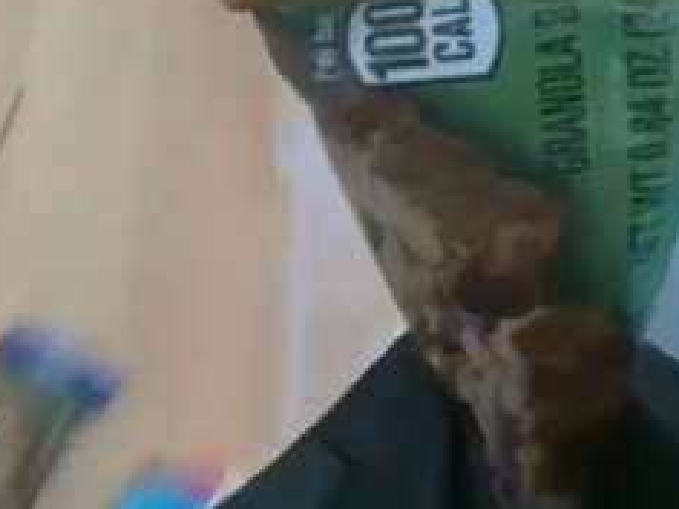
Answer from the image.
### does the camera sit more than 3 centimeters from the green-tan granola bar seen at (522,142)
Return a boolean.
true

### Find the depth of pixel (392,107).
7.3 centimeters

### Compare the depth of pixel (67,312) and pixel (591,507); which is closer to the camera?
pixel (591,507)

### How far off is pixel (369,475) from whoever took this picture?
7.0 centimeters

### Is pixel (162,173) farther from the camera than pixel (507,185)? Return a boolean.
true

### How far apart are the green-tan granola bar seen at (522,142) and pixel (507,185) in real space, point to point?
0.4 centimeters

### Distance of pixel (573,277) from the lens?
7.7 centimeters

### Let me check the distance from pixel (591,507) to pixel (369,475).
3.2 centimeters

